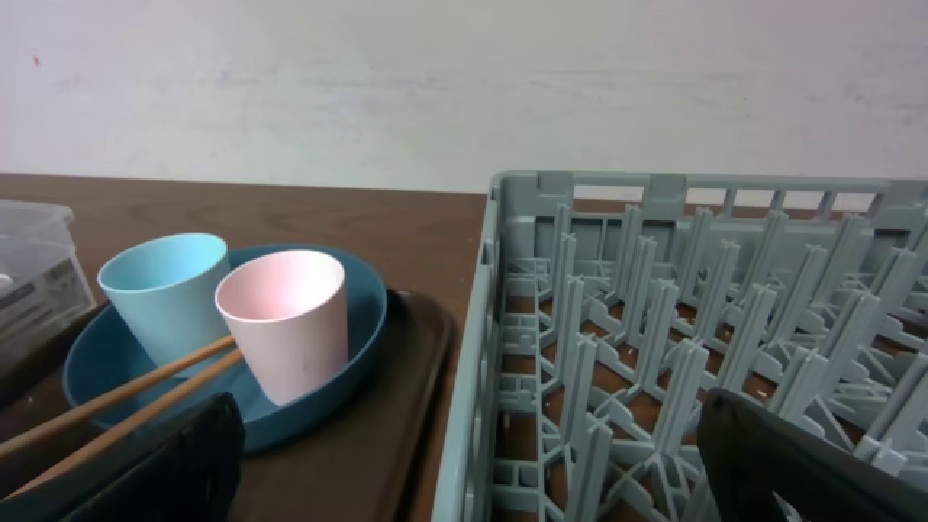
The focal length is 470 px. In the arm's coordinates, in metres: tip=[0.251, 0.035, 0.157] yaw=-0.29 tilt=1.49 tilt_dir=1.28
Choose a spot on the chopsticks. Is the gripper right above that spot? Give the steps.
Chopsticks: pixel (103, 406)
Spot straight below the gripper: below the image
Offset right in the image ≈ -0.192 m
Offset up in the image ≈ 0.110 m
Image right, in the arm's axes = (cos(yaw), sin(yaw)) = (cos(-0.29), sin(-0.29)) = (0.958, -0.286)
Image up, in the arm's axes = (-sin(yaw), cos(yaw)) = (0.286, 0.958)
Move = offset right · image right + offset up · image up = -0.192 · (0.958, -0.286) + 0.110 · (0.286, 0.958) = (-0.152, 0.160) m
Target = tip + move = (0.251, 0.035) + (-0.152, 0.160) = (0.099, 0.195) m
Length of the move = √((-0.152)² + 0.160²) = 0.221 m
Lined up (within 0.02 m)? 0.221 ≥ 0.02, so no
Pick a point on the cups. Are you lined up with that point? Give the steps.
Cups: pixel (283, 342)
Spot straight below the gripper: below the image
Offset right in the image ≈ -0.103 m
Offset up in the image ≈ 0.138 m
Image right, in the arm's axes = (cos(yaw), sin(yaw)) = (cos(-0.29), sin(-0.29)) = (0.958, -0.286)
Image up, in the arm's axes = (-sin(yaw), cos(yaw)) = (0.286, 0.958)
Move = offset right · image right + offset up · image up = -0.103 · (0.958, -0.286) + 0.138 · (0.286, 0.958) = (-0.059, 0.162) m
Target = tip + move = (0.251, 0.035) + (-0.059, 0.162) = (0.192, 0.197) m
Length of the move = √((-0.059)² + 0.162²) = 0.172 m
Lined up (within 0.02 m)? 0.172 ≥ 0.02, so no
